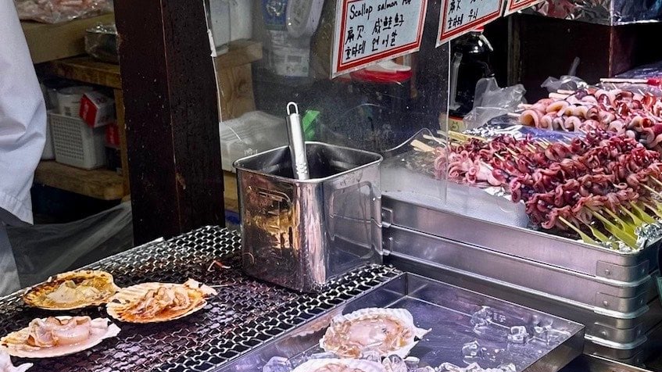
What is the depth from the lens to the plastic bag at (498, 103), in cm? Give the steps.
Edge pixels: (463, 120), (525, 90)
Physical size across the line of sight: about 28.0 cm
Size in the image = sqrt((525 - 463)^2 + (120 - 90)^2) = 69 px
Focal length: about 890 px
Distance from the camera = focal length * physical size / size in the image = 890 * 28.0 / 69 = 361.2 cm
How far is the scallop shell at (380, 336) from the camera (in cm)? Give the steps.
Edge pixels: (325, 332), (427, 332)
Physical size across the line of sight: about 24.4 cm
Size in the image = 427 - 325 = 102 px
Distance from the camera = focal length * physical size / size in the image = 890 * 24.4 / 102 = 212.9 cm
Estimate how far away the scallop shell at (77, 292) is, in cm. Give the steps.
Edge pixels: (22, 298), (115, 284)
Physical size across the line of sight: about 22.9 cm
Size in the image = sqrt((115 - 22)^2 + (298 - 284)^2) = 94 px
Distance from the camera = focal length * physical size / size in the image = 890 * 22.9 / 94 = 216.8 cm
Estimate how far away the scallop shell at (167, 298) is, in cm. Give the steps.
Edge pixels: (105, 305), (215, 295)
Physical size across the line of sight: about 26.4 cm
Size in the image = sqrt((215 - 105)^2 + (305 - 295)^2) = 110 px
Distance from the camera = focal length * physical size / size in the image = 890 * 26.4 / 110 = 213.6 cm
